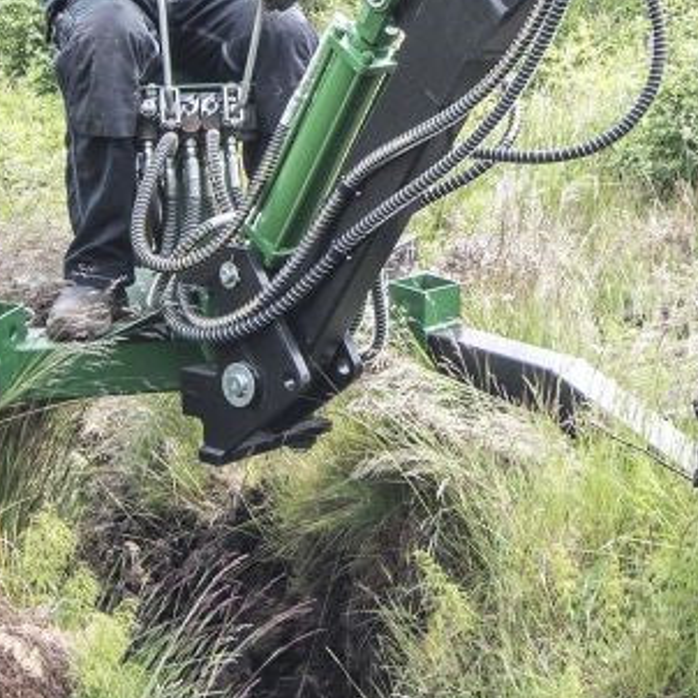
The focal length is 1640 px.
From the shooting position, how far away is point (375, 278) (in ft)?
10.2

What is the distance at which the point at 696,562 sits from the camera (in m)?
2.67

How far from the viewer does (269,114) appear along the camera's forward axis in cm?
364

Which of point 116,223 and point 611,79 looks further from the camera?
point 611,79

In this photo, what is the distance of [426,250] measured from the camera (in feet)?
16.0

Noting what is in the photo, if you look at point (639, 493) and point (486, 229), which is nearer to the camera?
point (639, 493)

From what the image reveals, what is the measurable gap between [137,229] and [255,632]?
2.81 ft

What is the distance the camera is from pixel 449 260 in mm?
4780

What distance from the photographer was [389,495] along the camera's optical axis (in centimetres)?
345

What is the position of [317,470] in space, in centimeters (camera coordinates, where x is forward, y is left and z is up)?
(357, 7, -26)

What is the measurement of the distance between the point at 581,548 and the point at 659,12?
37.9 inches

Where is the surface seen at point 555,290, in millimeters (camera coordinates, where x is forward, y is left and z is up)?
(4238, -536, 152)

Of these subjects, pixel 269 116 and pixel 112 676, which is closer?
pixel 112 676

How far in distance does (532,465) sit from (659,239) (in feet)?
7.07

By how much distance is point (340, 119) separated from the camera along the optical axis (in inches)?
117

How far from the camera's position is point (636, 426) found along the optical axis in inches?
122

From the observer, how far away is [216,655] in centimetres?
323

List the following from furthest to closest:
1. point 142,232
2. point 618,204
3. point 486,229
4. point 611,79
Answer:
point 611,79, point 618,204, point 486,229, point 142,232

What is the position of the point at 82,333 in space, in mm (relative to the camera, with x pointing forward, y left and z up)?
(3515, 562, 34)

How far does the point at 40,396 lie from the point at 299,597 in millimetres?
691

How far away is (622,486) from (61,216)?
10.2ft

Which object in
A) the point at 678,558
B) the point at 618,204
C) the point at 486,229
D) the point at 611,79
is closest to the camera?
the point at 678,558

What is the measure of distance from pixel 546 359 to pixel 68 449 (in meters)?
1.11
